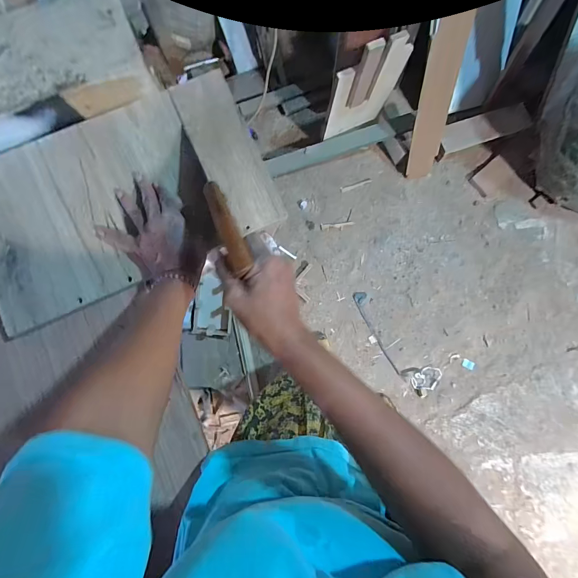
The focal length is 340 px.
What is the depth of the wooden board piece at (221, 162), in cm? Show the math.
Edge pixels: (195, 77), (268, 231)
Physical size ≈ 22.3 cm
Size in pixels = √((268 − 195)² + (231 − 77)²) = 170 px
Distance from the camera = focal length × physical size ÷ size in pixels = 340 × 22.3 ÷ 170 = 44.6 cm
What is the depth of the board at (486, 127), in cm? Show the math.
Edge pixels: (440, 143), (529, 114)
Physical size ≈ 33.2 cm
Size in pixels = √((529 − 440)² + (143 − 114)²) = 94 px
Distance from the camera = focal length × physical size ÷ size in pixels = 340 × 33.2 ÷ 94 = 120.1 cm
